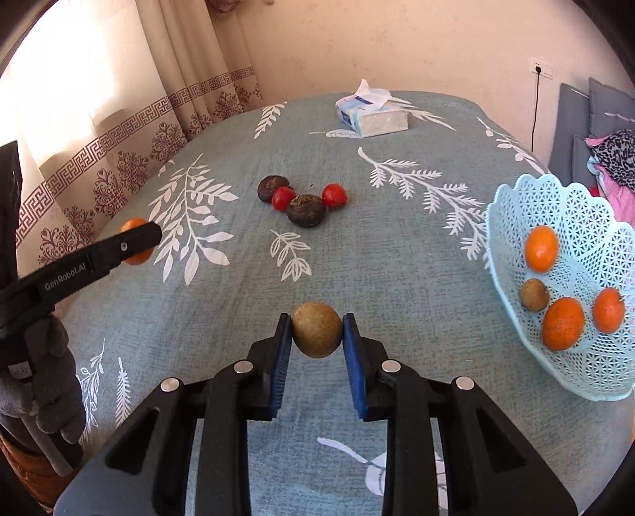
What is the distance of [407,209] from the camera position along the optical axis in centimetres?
23.7

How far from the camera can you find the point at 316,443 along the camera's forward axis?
120mm

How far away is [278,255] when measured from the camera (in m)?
0.23

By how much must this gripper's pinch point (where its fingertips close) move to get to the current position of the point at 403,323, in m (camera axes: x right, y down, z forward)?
(0.062, 0.008, 0.033)

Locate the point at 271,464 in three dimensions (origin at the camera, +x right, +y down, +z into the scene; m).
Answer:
(-0.028, 0.130, 0.114)

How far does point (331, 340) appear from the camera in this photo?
0.372ft

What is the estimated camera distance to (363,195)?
0.872ft

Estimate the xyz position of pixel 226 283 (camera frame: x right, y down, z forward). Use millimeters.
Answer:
(-85, 22, 223)

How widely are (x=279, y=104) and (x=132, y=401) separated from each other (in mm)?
647

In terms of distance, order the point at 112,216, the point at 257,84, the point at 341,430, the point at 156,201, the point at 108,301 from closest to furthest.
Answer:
the point at 341,430
the point at 108,301
the point at 156,201
the point at 112,216
the point at 257,84

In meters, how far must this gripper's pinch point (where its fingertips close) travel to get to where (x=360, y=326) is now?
0.05

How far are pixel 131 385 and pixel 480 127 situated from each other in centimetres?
64.7

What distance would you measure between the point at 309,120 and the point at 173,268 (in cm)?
39.4

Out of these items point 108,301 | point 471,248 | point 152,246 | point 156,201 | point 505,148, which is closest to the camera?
point 152,246

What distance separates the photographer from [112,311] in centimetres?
22.6

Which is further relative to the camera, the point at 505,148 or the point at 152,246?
the point at 505,148

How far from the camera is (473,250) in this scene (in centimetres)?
18.8

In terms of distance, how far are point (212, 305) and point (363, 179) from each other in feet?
0.73

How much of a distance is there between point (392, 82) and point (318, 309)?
1.20 meters

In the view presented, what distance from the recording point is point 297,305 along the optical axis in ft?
0.63

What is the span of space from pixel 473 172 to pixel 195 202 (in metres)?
0.41

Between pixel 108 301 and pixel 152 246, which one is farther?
pixel 108 301

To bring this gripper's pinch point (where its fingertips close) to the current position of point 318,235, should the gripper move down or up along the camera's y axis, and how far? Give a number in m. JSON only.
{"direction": "up", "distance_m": 0.061}

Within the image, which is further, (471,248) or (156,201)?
(156,201)

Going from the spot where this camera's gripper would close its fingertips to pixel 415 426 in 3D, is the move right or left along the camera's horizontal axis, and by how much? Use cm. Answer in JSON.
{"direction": "right", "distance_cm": 2.5}

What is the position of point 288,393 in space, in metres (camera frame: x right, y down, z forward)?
(-0.017, 0.088, 0.144)

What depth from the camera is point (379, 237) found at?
0.22m
